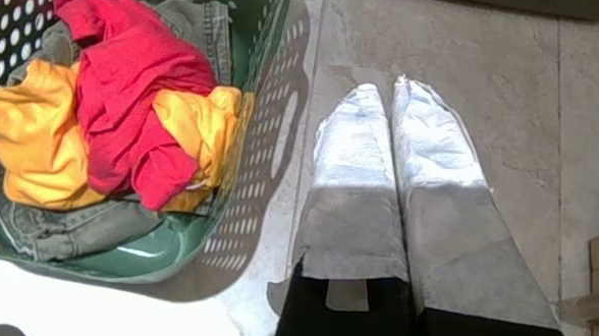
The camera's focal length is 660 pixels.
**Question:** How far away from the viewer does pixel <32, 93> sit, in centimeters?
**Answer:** 61.3

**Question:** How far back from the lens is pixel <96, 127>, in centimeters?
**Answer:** 61.5

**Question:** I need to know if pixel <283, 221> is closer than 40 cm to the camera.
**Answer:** No.

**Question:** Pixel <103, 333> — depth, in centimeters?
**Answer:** 71.0

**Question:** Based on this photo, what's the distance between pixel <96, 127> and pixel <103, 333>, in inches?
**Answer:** 9.1

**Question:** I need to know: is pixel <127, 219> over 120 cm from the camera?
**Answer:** No.

